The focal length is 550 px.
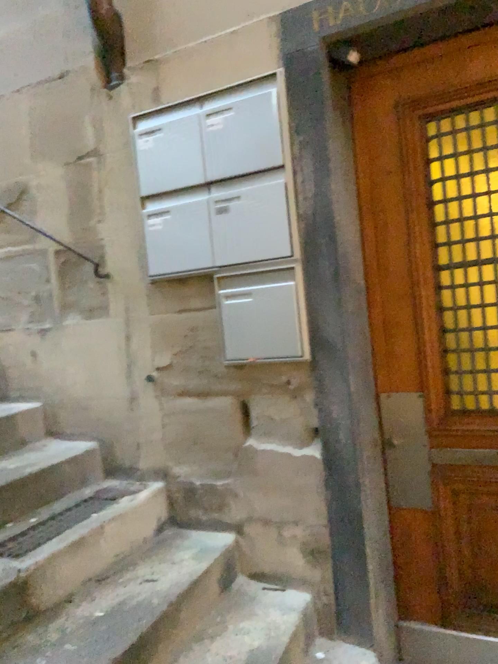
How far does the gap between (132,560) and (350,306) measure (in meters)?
1.12

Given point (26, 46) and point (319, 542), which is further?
point (26, 46)

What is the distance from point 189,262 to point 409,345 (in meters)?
0.84

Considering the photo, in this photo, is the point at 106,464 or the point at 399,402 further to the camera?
the point at 106,464

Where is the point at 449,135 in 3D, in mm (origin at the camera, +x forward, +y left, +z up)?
(1821, -659, 623)

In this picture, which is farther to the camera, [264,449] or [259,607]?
[264,449]

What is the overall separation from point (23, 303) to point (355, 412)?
1.60 metres

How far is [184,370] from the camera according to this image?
2.12m

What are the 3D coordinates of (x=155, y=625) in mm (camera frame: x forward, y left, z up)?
(1522, 253, -824)

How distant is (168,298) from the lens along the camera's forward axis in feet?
7.04

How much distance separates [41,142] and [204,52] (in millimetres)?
874

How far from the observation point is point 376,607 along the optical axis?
6.01 feet

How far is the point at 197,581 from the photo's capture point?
174cm

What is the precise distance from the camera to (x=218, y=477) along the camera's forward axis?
209 cm

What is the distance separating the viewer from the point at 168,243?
6.88 ft

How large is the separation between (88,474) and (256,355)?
0.84m

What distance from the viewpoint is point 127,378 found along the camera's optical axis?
223cm

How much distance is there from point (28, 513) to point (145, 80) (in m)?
1.68

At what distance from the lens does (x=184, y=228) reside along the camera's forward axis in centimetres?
206

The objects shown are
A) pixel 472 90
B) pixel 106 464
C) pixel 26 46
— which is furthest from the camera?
pixel 26 46

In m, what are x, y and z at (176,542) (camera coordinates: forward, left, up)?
(1.97, 0.25, -0.77)

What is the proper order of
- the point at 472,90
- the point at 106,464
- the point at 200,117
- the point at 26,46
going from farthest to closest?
the point at 26,46 → the point at 106,464 → the point at 200,117 → the point at 472,90

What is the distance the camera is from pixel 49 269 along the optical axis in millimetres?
2449
